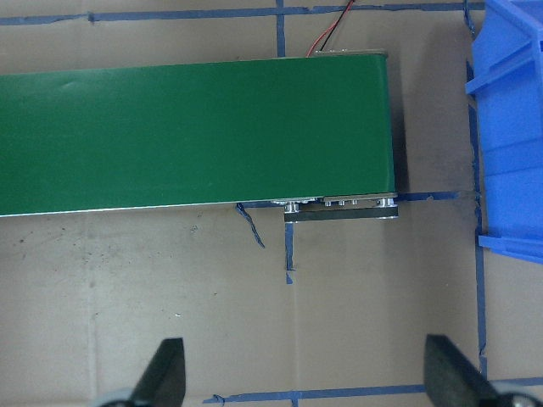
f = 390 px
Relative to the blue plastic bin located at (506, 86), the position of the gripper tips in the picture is lower.
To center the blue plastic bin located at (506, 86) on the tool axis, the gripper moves 0.24 metres to the right and 0.15 metres up.
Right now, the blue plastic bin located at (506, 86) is 0.40 metres from the gripper tips.
